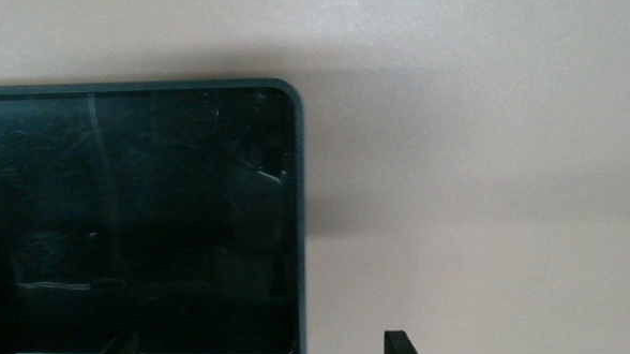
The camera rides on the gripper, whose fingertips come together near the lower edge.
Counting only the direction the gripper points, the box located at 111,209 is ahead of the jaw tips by 15 cm.
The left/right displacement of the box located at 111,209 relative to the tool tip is 12 cm left.
